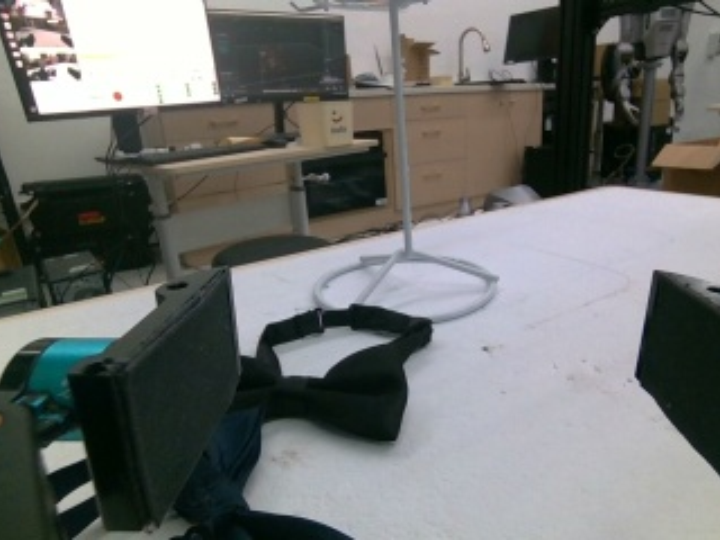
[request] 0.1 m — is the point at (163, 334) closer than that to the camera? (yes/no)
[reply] yes
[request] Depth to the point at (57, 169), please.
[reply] 266.8 cm
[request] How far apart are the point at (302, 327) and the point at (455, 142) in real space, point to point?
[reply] 302.5 cm
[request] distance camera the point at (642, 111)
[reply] 322.6 cm
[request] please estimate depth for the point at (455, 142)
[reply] 313.0 cm
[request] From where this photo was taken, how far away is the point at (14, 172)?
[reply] 258.5 cm
